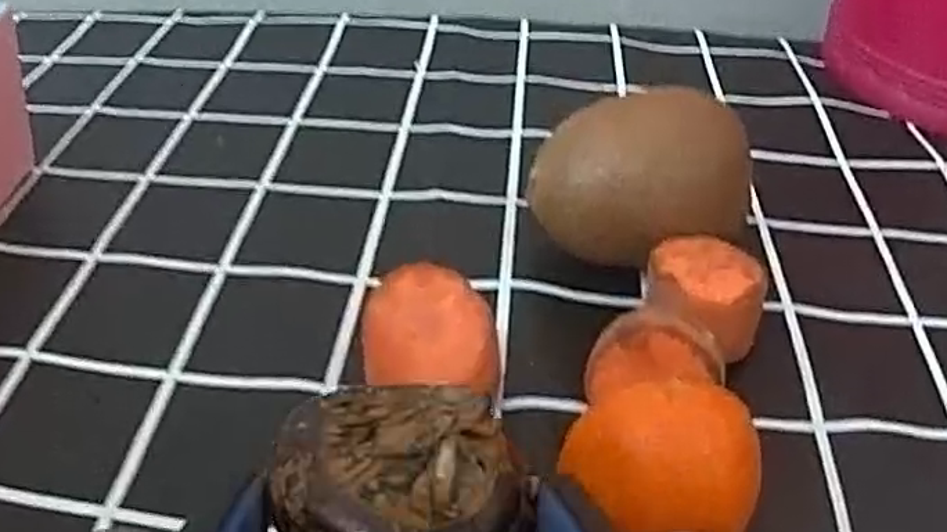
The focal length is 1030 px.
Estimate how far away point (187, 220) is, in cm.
30.7
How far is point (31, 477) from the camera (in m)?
0.215
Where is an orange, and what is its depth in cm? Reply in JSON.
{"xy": [669, 457], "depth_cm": 18.0}
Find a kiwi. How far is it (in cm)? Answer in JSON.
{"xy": [637, 169], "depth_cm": 25.9}
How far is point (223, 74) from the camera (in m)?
0.400
